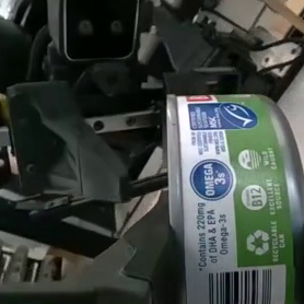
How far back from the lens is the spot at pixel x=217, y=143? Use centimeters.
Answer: Approx. 8.6 cm
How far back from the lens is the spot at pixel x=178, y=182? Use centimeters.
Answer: Approx. 8.4 cm
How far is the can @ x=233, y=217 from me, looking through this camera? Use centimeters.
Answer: Approx. 7.9 cm
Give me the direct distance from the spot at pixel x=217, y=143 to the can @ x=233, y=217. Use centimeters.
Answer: Approx. 1.9 cm
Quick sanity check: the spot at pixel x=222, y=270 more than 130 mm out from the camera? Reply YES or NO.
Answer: NO
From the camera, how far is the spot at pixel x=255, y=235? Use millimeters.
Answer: Approx. 78 mm
